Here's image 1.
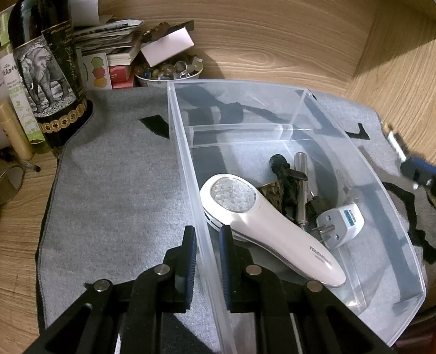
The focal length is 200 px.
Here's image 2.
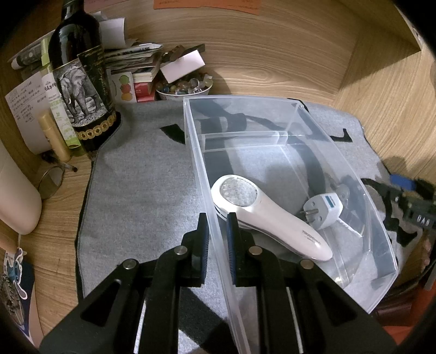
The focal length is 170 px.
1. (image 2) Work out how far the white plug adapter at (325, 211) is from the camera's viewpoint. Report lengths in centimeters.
14.7cm
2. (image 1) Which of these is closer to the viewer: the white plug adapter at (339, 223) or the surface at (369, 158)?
the white plug adapter at (339, 223)
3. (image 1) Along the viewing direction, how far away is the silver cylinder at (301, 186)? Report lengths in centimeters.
18.0cm
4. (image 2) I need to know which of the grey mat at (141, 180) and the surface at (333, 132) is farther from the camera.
the surface at (333, 132)
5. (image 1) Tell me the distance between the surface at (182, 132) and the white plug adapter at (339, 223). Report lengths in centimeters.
14.9cm
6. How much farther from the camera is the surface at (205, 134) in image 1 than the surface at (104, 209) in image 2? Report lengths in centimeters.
6.3cm
